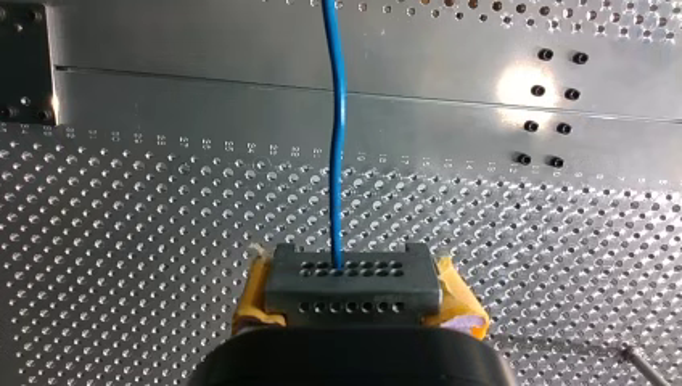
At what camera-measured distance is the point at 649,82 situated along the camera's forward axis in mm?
420

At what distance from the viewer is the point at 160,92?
42.2 cm

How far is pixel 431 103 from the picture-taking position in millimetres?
425

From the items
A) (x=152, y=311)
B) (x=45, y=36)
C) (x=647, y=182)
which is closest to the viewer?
(x=45, y=36)

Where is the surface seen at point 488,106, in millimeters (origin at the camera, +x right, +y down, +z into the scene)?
(128, -88, 427)

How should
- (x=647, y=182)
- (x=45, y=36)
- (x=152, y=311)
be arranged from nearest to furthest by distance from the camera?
(x=45, y=36)
(x=647, y=182)
(x=152, y=311)

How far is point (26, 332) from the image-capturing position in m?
0.496

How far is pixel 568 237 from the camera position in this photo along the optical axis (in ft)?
1.524

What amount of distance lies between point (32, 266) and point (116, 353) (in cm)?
11.9

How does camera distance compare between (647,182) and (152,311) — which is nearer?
(647,182)

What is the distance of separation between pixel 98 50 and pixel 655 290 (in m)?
0.564

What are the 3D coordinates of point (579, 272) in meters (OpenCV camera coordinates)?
(0.232, 0.065, 0.476)

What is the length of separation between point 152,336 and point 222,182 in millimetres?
183

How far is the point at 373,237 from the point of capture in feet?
1.523

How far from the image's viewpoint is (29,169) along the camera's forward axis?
44.2cm

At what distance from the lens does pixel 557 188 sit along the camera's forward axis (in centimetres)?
45.0

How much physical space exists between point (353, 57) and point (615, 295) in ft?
1.138

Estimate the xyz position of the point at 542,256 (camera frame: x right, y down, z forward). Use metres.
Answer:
(0.193, 0.048, 0.471)

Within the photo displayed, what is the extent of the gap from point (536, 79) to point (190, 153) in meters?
0.311

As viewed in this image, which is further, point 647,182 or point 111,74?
point 647,182

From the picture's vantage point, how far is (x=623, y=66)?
416 mm

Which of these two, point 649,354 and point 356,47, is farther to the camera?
point 649,354

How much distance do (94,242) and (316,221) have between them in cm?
21.3
